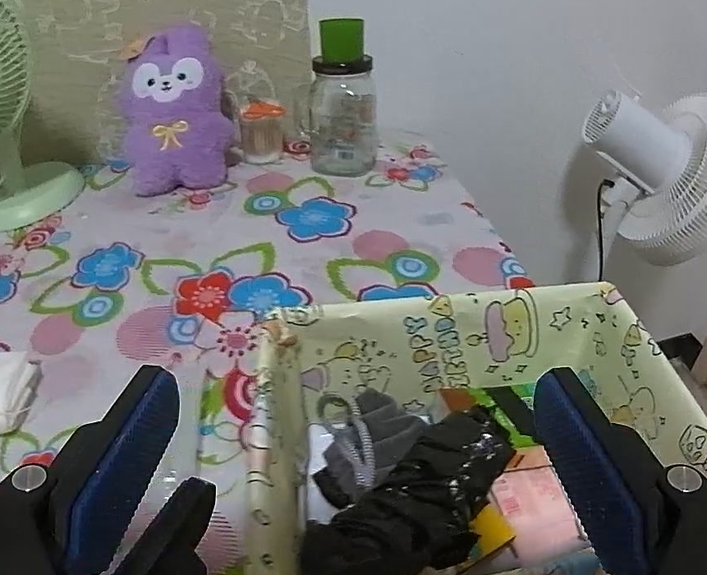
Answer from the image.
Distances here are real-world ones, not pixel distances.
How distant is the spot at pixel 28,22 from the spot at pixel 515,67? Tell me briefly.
The distance is about 73.8cm.

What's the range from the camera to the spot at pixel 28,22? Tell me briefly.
Approximately 53.5cm.

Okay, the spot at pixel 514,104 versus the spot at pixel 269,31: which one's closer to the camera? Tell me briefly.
The nearer one is the spot at pixel 269,31.

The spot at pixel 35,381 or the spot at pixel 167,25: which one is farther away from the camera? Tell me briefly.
The spot at pixel 167,25.

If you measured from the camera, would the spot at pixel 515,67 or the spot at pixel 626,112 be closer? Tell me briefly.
The spot at pixel 626,112, I think.

